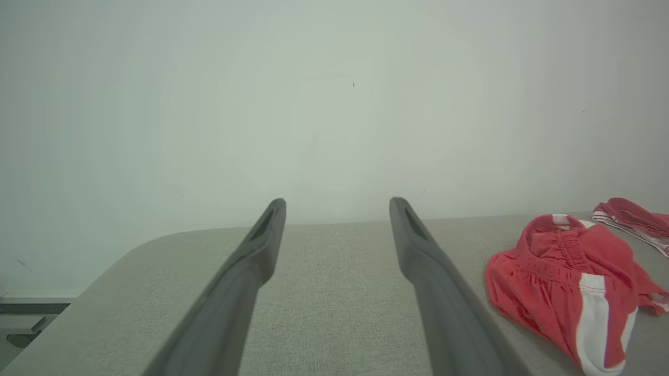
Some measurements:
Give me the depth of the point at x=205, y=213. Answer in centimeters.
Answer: About 59.8 centimeters from the camera.
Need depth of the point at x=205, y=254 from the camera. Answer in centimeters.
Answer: Estimated at 38.9 centimeters.
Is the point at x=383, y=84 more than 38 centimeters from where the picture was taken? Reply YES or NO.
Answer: YES
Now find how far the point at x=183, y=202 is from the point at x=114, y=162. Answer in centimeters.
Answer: My estimate is 16.6 centimeters.
